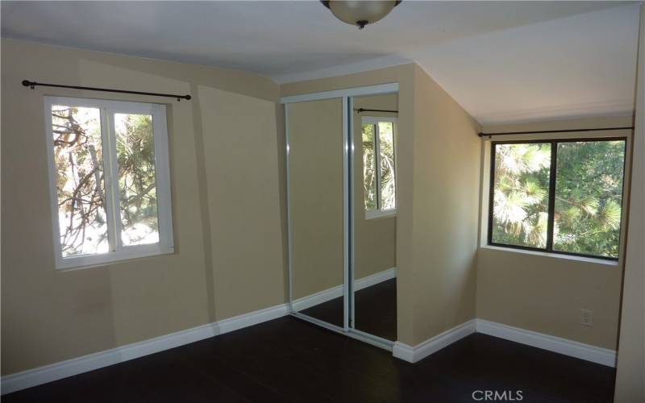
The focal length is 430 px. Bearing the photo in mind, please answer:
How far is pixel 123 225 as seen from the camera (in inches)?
133

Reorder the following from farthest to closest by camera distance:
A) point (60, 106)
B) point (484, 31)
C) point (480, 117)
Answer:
point (480, 117) > point (60, 106) > point (484, 31)

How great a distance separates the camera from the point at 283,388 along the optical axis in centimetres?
295

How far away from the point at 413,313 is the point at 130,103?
272cm

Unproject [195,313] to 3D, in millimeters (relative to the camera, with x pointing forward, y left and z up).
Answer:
(3686, 1090, -965)

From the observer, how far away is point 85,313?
312cm

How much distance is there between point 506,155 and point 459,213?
67 cm

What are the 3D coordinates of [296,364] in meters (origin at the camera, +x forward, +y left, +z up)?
(3.28, 0.20, -1.25)

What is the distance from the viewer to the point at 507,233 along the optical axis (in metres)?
3.78

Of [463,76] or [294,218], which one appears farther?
[294,218]

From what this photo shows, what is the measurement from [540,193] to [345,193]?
63.4 inches

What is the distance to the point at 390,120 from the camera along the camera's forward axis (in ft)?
11.1

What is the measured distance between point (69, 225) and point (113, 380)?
3.79 ft

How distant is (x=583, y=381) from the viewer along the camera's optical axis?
2994 mm

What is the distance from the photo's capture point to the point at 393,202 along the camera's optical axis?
134 inches

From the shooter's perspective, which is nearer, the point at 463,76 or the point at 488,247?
the point at 463,76

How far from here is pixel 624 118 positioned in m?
3.08

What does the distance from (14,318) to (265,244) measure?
2.01 m

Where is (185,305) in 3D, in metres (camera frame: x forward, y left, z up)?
(3.62, 1.16, -0.88)

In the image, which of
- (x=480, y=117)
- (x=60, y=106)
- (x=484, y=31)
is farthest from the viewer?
(x=480, y=117)

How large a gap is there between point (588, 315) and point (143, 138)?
374cm

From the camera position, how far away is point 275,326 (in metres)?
4.04

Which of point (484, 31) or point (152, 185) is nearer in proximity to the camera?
point (484, 31)
